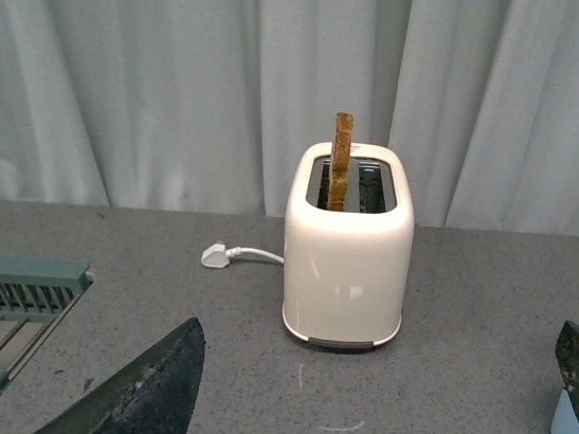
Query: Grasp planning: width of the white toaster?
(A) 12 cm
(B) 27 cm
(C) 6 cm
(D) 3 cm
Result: (A) 12 cm
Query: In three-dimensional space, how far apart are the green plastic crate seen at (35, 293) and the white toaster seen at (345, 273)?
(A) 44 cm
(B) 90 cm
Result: (A) 44 cm
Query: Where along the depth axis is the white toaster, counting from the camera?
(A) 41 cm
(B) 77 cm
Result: (A) 41 cm
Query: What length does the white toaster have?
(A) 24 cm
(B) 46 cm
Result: (A) 24 cm
